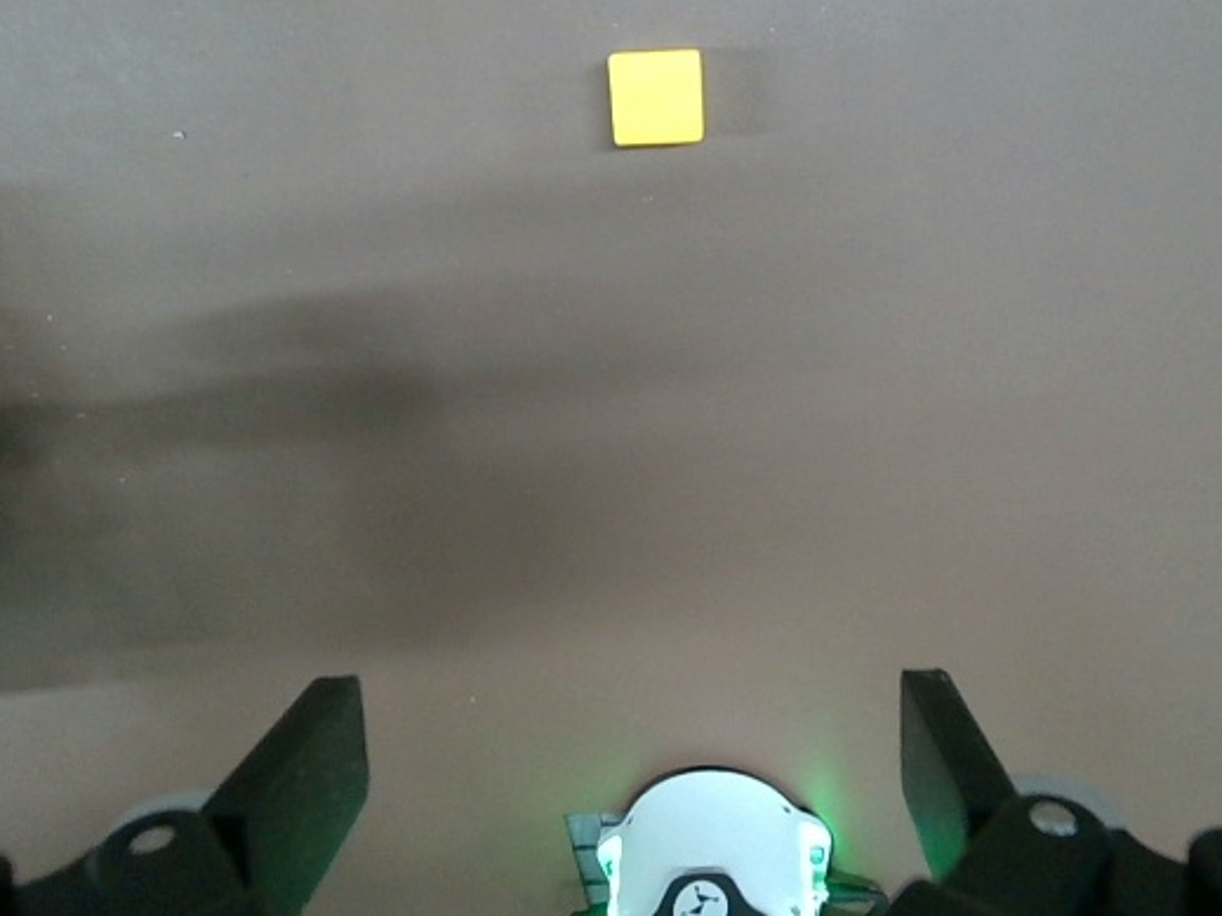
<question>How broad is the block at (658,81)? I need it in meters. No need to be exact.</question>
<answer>0.05</answer>
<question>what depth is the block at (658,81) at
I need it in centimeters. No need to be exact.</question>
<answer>49</answer>
